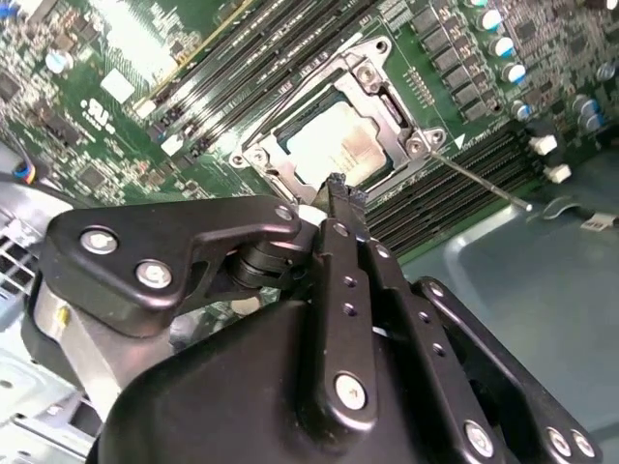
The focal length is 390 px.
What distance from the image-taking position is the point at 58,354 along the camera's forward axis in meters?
0.078

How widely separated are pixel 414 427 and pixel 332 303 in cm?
2.8

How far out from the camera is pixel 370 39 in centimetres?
18.0

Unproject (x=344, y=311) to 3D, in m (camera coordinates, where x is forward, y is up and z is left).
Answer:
(0.081, -0.017, -0.008)

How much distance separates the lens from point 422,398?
0.239 ft

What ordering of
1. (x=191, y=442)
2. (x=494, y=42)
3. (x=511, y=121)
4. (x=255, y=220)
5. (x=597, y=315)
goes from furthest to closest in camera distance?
(x=511, y=121) → (x=494, y=42) → (x=597, y=315) → (x=255, y=220) → (x=191, y=442)

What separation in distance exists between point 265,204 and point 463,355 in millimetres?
68

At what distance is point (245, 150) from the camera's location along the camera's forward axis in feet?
0.674

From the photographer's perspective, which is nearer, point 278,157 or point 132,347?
point 132,347

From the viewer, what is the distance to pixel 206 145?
20.4 centimetres

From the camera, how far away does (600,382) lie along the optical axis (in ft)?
0.454

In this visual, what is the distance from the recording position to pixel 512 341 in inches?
6.71

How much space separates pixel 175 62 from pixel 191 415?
0.178 m

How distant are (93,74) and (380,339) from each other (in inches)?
7.50

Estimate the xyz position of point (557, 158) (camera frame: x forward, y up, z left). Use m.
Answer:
(0.192, 0.036, -0.126)

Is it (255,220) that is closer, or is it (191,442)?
(191,442)

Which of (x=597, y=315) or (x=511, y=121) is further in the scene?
(x=511, y=121)

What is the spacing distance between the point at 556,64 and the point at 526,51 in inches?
0.68

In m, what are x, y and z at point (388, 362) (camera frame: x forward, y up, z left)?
(0.084, -0.029, -0.018)

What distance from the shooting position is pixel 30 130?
20.5cm

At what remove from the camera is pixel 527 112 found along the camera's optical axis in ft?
0.624

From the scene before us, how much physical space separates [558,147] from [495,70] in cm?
5.2

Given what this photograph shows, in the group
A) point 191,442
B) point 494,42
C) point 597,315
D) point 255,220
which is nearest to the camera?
point 191,442
